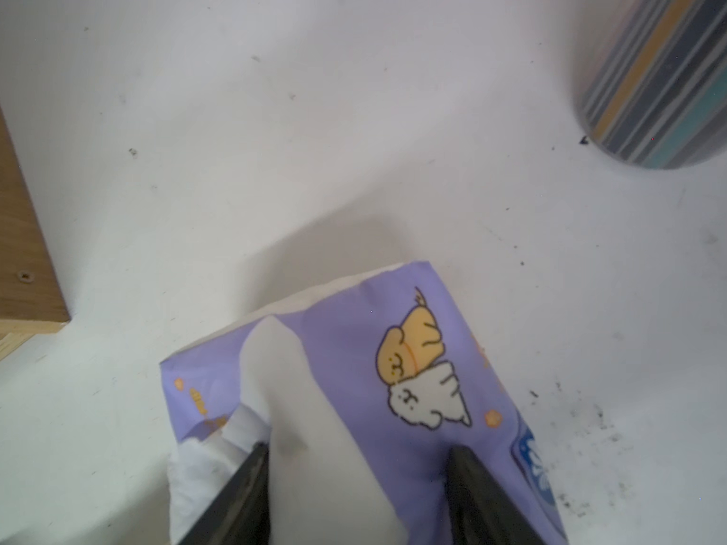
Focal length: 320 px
Where would the striped cup seen at <686, 84> land, bottom or top, once the image is given a quarter-turn counterclockwise?

top

In a Ken Burns effect going from the striped cup seen at <686, 84> to the purple pack seen at <415, 354>, does the view drift left or right?

left

